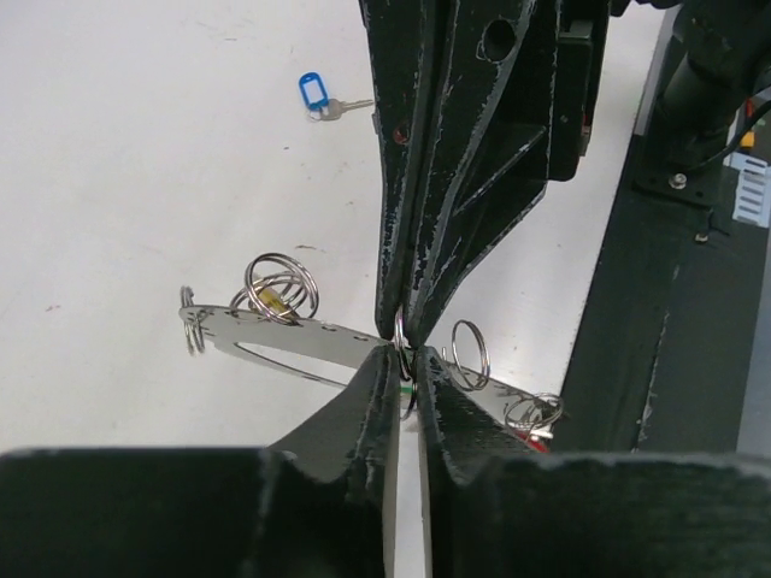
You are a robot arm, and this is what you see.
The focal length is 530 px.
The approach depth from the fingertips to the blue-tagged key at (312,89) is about 0.39 m.
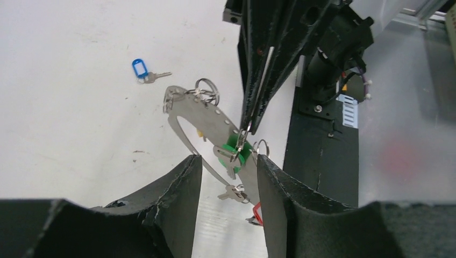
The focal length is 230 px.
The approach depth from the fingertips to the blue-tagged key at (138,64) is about 0.30 m.
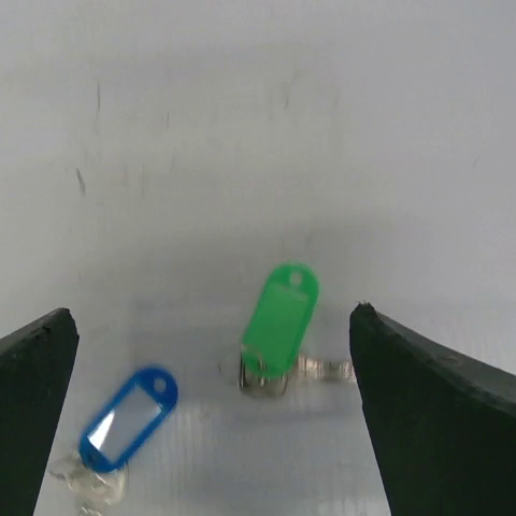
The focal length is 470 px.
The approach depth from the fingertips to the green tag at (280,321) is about 0.02 m.
